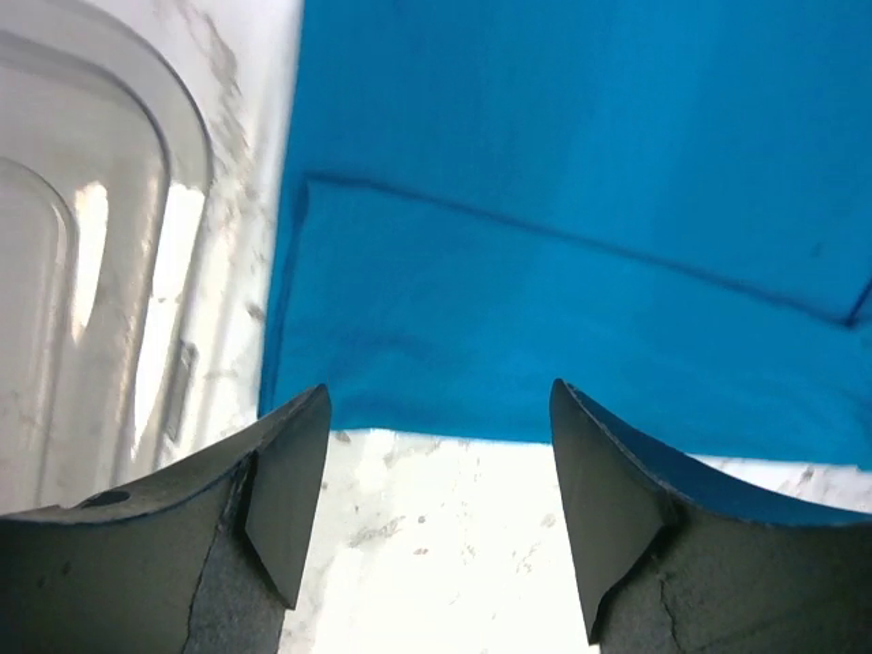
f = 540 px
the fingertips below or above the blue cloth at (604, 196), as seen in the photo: below
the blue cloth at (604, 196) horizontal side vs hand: right
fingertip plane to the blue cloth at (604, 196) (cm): 17.3
